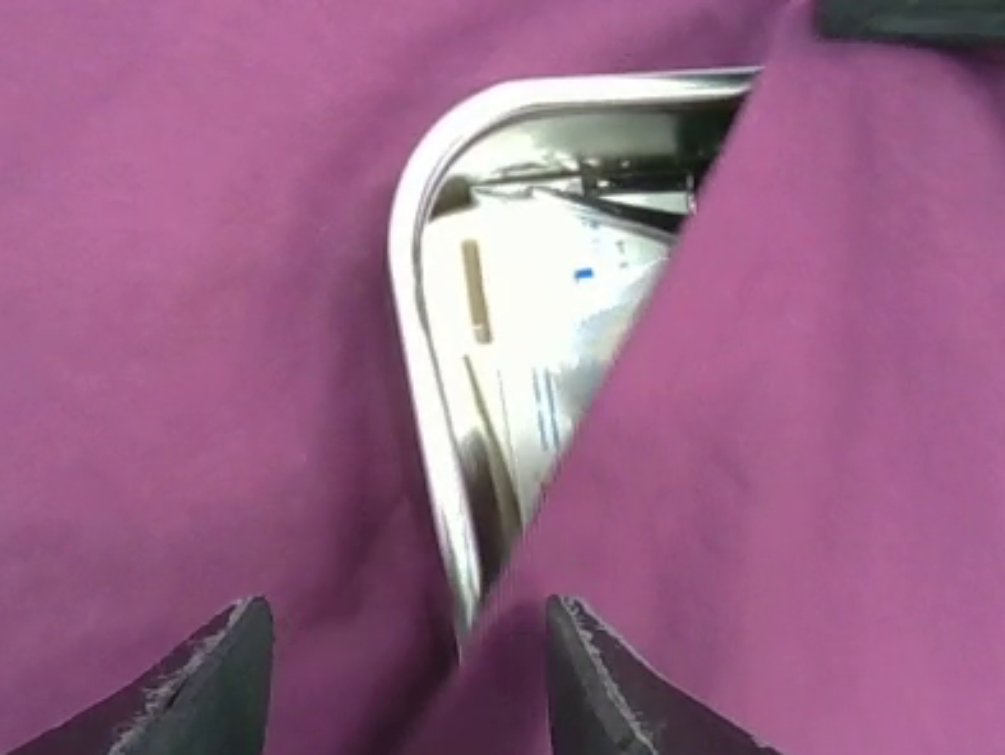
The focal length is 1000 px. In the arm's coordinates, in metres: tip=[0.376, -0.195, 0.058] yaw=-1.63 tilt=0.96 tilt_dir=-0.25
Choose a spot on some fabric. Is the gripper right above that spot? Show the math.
Fabric: at (26, 128)
Going straight down, the gripper lands at: (357, 597)
Gap right in the picture: about -0.062 m
Gap up in the picture: about 0.084 m
Picture right, in the arm's axes = (cos(yaw), sin(yaw)) = (cos(-1.63), sin(-1.63)) = (-0.059, -0.998)
Picture up, in the arm's axes = (-sin(yaw), cos(yaw)) = (0.998, -0.059)
Move = gap right * picture right + gap up * picture up = -0.062 * (-0.059, -0.998) + 0.084 * (0.998, -0.059) = (0.087, 0.057) m
Target = tip + move = (0.376, -0.195) + (0.087, 0.057) = (0.463, -0.138) m
Length of the move = sqrt(0.087^2 + 0.057^2) = 0.104 m
Lined up (within 0.02 m)? 0.104 >= 0.02, so no
